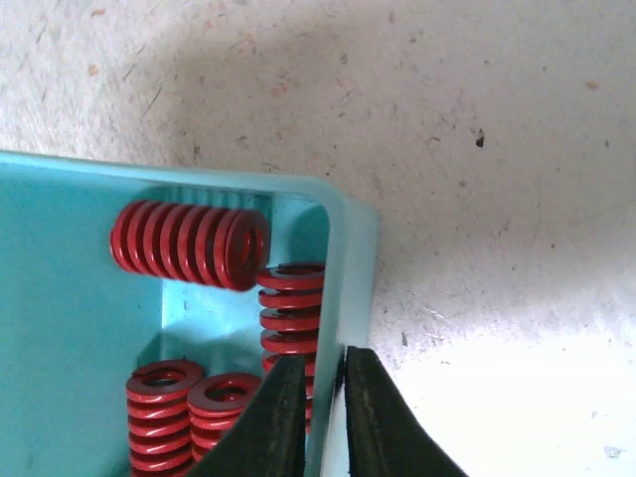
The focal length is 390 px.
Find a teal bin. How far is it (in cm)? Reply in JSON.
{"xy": [82, 322], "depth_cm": 14.2}
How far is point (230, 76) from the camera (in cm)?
15.1
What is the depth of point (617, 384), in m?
0.12
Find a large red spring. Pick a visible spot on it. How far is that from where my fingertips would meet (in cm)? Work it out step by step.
Where the fingertips would meet: pixel (318, 369), depth ≈ 9.6 cm
Large red spring: pixel (197, 243), depth ≈ 12.3 cm
Forward = object depth − fingertip depth = 12.3 − 9.6 = 2.7 cm
Right of the fingertips ≈ -3.8 cm
Down from the fingertips ≈ -3.1 cm
Total distance = √(forward² + right² + down²) = √(2.7² + (-3.8)² + (-3.1)²) = 5.6 cm
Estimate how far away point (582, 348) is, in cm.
12.0
